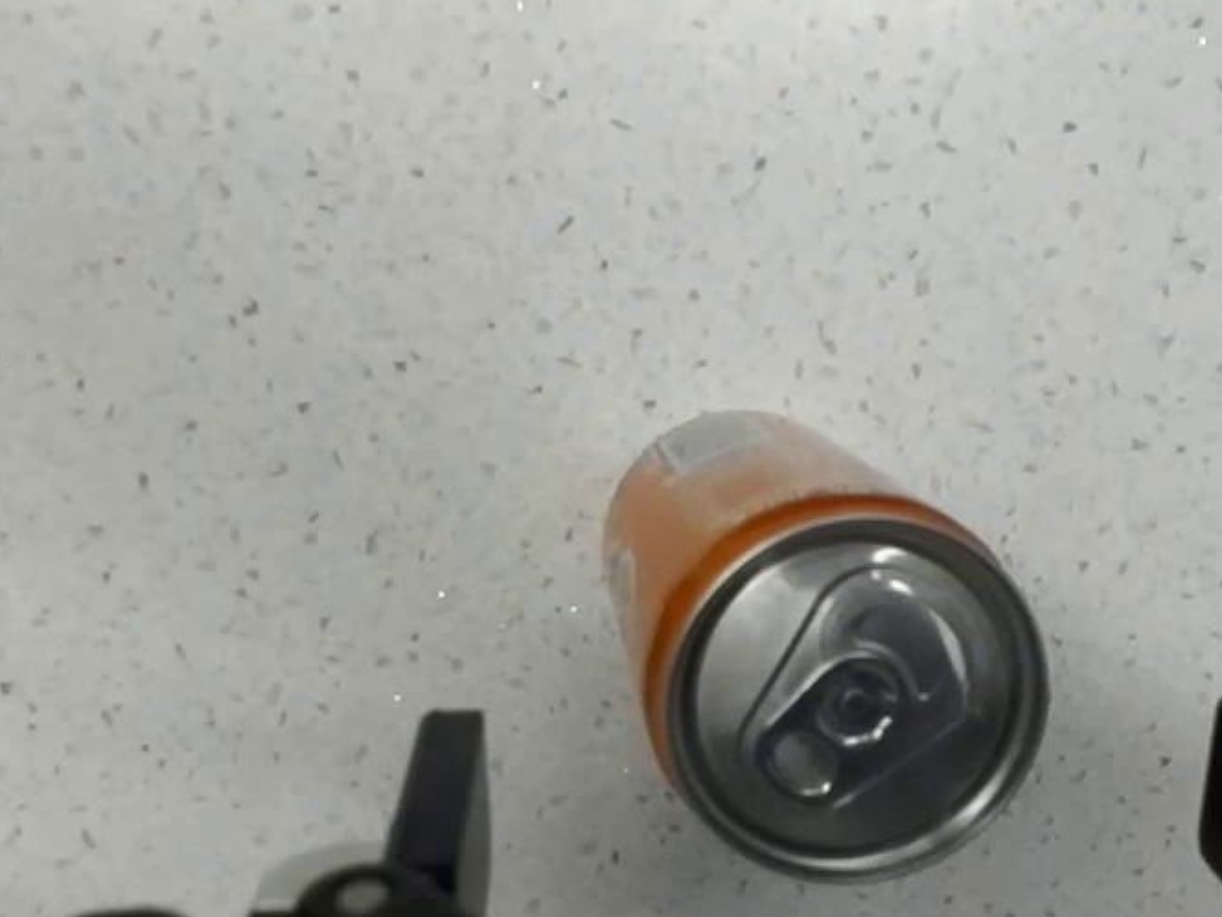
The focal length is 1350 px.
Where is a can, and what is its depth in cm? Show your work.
Location: (825, 621)
Endpoints: (695, 809), (914, 496)
Size in pixels = sqrt((914 - 695)**2 + (809 - 496)**2) = 382 px
Physical size ~ 5.2 cm
Distance = focal length * physical size / size in pixels = 1350 * 5.2 / 382 = 18.4 cm
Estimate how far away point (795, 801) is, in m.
0.18
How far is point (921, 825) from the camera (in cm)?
19.1
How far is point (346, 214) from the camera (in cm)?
26.2
